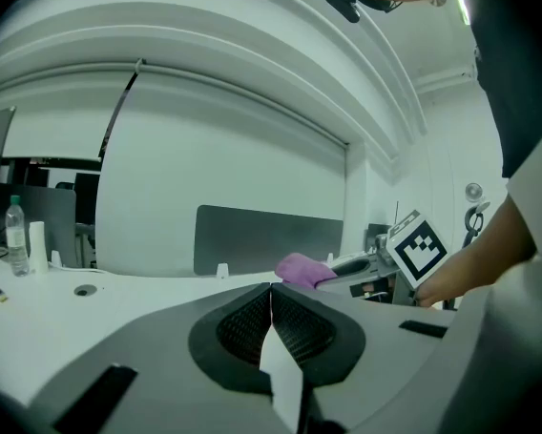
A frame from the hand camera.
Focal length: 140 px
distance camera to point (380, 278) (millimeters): 152
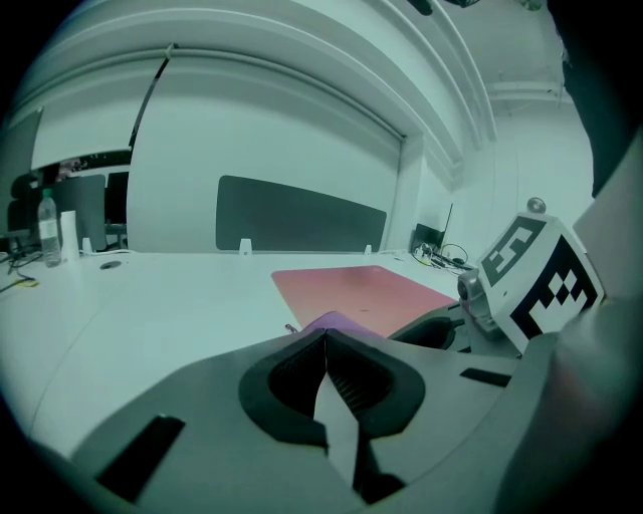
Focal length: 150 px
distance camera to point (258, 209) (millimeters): 461
